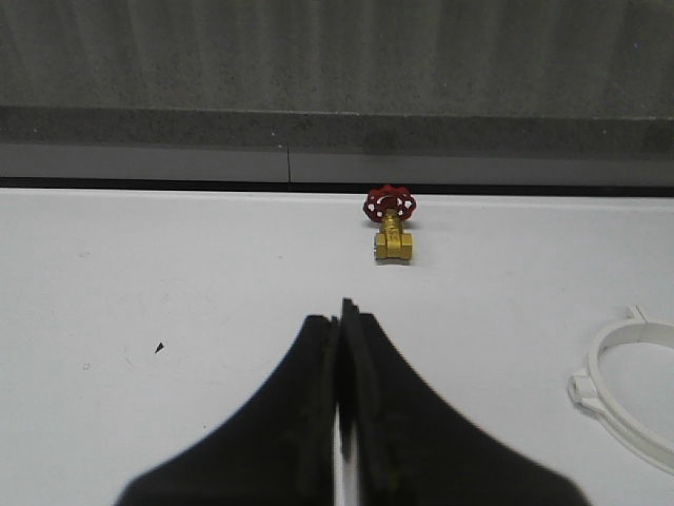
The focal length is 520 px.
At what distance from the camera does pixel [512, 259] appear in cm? 49.0 centimeters
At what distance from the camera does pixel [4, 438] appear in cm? 33.6 centimeters
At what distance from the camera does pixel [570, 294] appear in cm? 45.3 centimeters
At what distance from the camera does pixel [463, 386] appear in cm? 37.3 centimeters
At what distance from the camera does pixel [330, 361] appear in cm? 10.0 centimeters
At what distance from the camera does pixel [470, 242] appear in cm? 51.1 centimeters
